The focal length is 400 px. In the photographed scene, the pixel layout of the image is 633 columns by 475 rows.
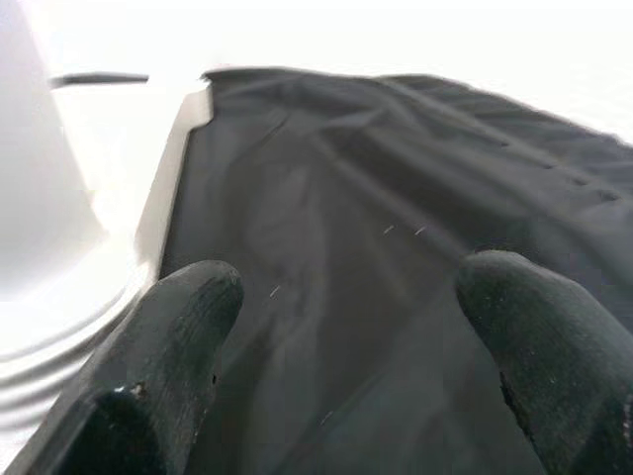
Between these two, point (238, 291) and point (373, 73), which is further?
point (373, 73)

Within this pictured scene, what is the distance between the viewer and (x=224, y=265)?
9.5 cm

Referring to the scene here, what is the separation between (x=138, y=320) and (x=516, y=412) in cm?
7.7

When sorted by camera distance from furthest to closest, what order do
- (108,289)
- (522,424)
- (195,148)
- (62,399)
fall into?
(195,148) → (108,289) → (522,424) → (62,399)

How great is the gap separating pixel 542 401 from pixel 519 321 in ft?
0.05

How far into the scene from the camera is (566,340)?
67mm

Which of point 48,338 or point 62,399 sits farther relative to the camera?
point 48,338

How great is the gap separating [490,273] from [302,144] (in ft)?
0.84

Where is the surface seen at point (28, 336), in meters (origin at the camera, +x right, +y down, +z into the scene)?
(-0.070, 0.026, 0.098)

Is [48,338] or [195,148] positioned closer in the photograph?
[48,338]

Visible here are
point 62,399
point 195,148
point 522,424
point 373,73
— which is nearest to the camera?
point 62,399

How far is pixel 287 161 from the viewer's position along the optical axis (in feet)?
1.01

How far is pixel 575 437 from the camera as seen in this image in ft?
0.21

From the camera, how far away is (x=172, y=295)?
76 millimetres

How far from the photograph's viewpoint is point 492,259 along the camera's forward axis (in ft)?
0.30

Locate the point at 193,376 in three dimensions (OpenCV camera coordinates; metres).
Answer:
(-0.022, 0.026, 0.071)

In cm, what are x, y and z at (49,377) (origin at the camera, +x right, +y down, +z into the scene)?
(-6.6, 3.6, 10.0)

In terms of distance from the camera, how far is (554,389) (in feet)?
0.22

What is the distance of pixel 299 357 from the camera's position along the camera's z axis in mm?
154

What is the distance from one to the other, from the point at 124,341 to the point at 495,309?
73 millimetres

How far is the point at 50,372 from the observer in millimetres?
99
